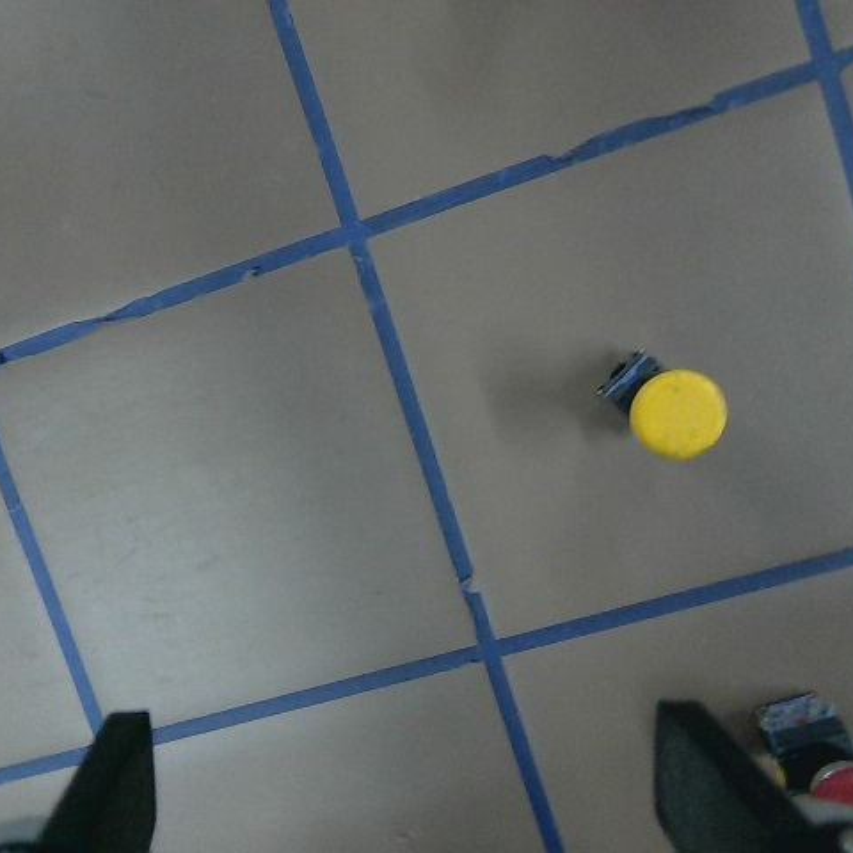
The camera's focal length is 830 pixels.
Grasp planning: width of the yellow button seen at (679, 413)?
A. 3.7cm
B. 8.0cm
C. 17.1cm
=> A
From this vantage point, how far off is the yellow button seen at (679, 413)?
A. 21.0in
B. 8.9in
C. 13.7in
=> C
